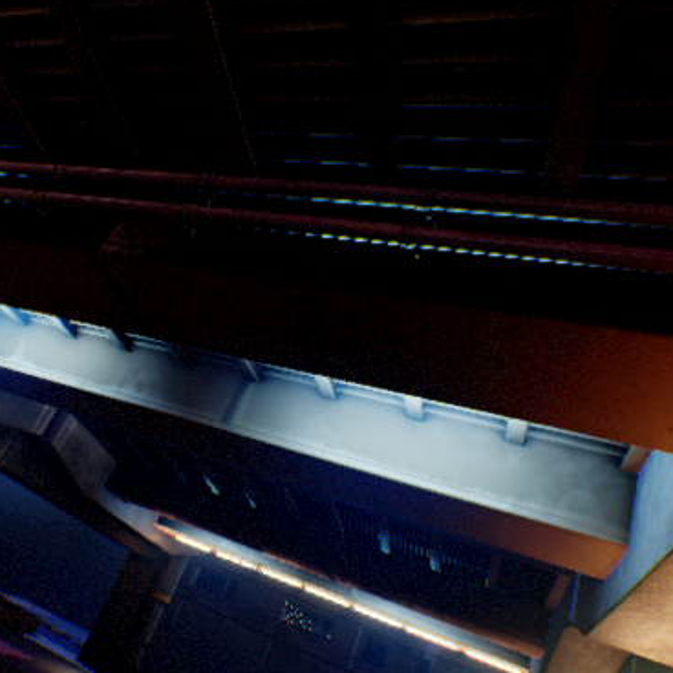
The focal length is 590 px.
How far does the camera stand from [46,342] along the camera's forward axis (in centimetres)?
1419

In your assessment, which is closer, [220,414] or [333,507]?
[220,414]

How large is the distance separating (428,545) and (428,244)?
15.9 metres

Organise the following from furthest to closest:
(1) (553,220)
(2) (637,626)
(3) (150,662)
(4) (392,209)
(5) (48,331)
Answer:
(3) (150,662), (5) (48,331), (2) (637,626), (4) (392,209), (1) (553,220)

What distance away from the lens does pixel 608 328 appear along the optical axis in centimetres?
560

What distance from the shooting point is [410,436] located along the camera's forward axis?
11.2 meters

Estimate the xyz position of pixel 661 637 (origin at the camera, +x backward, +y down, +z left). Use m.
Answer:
(-9.95, 4.88, -5.12)

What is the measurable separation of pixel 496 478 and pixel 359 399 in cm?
290

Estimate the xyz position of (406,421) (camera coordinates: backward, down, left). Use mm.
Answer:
(-11341, 1662, -1262)

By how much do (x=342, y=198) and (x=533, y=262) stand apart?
6.95ft

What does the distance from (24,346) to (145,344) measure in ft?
11.8

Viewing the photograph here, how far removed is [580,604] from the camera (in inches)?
508

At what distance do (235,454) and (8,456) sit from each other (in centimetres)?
1283

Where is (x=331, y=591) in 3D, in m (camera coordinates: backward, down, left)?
(-25.44, 11.35, 0.31)

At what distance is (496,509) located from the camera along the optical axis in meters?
10.2

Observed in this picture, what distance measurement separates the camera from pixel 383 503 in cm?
1217

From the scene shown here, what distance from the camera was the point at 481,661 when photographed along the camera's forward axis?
121 feet

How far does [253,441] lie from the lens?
1181cm

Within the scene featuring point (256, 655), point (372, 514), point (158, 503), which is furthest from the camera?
point (256, 655)

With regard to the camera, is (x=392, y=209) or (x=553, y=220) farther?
(x=392, y=209)

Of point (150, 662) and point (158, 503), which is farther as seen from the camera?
point (150, 662)

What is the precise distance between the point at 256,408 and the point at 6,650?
67.2ft

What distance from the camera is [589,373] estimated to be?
20.4ft
